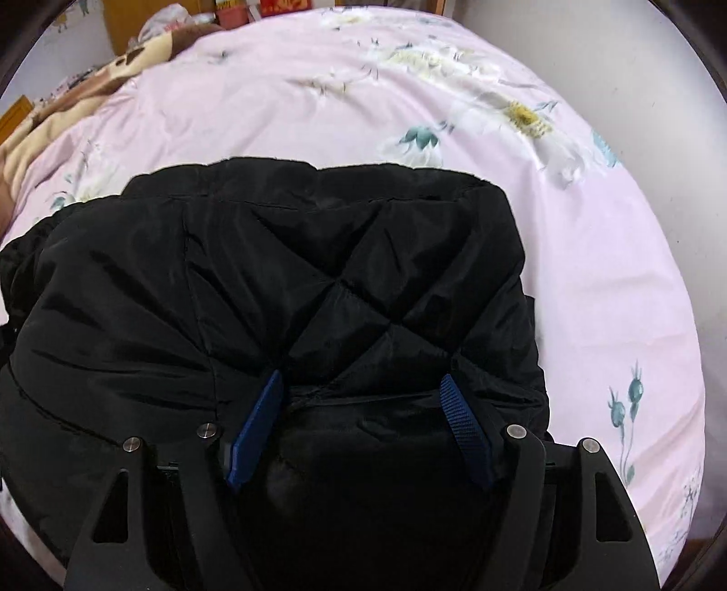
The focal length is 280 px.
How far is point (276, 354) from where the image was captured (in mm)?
117

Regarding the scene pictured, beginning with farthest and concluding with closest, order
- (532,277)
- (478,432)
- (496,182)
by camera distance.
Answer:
1. (496,182)
2. (532,277)
3. (478,432)

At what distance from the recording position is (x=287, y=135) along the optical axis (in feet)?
0.761

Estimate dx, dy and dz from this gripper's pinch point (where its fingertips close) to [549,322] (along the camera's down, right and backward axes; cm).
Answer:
(-2.6, 11.3, -1.2)

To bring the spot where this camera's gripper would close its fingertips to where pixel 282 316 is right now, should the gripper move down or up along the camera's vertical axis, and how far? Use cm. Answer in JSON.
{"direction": "up", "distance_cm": 3.2}

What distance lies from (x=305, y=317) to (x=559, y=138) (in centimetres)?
26.0

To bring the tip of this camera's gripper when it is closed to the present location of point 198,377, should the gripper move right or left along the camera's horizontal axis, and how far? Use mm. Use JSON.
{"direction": "left", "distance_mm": 78}

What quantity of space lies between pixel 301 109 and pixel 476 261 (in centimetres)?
26.0

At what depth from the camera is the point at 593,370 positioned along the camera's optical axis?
0.413 feet

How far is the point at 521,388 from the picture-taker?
0.111 m

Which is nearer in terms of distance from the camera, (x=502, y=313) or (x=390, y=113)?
(x=502, y=313)

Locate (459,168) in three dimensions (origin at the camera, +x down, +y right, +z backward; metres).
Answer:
(-0.111, 0.081, -0.200)

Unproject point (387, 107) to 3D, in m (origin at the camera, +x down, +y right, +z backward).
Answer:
(-0.202, 0.027, -0.233)

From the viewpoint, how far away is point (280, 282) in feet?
0.375

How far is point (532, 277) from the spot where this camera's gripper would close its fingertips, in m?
0.123

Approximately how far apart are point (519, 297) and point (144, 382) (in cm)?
18.6

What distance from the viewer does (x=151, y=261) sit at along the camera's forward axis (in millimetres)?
112

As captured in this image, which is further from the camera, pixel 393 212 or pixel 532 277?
pixel 532 277

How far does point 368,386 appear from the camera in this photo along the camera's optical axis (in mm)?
114

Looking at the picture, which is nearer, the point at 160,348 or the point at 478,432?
the point at 478,432

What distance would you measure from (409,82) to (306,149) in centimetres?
14.9

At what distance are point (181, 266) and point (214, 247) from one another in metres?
0.021

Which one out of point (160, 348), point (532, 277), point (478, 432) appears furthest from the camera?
point (532, 277)

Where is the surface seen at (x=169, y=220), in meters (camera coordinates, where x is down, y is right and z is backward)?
(-0.044, -0.100, -0.116)

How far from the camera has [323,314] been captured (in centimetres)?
11.4

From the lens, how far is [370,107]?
23.5cm

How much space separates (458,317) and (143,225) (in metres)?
0.166
